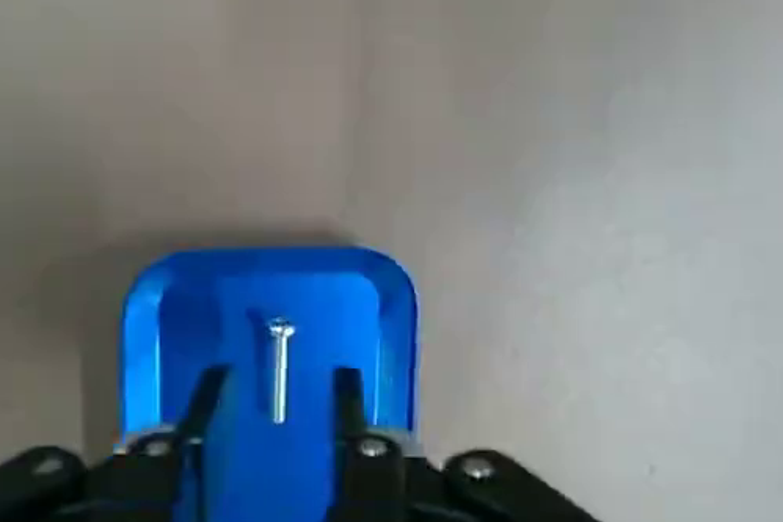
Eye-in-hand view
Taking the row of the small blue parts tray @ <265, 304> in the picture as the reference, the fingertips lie below it.
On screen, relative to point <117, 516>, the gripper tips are higher.
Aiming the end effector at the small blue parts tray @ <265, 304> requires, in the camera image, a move up.
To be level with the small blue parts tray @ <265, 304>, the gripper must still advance 2.2 centimeters.
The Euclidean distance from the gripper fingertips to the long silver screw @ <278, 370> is 2.1 centimeters.
